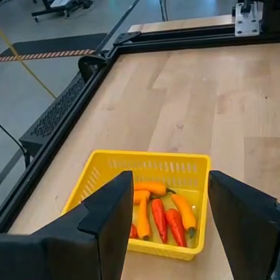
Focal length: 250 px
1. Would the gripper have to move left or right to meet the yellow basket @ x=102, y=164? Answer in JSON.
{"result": "left"}
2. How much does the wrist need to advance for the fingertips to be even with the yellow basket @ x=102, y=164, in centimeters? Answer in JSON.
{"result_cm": 20.5}
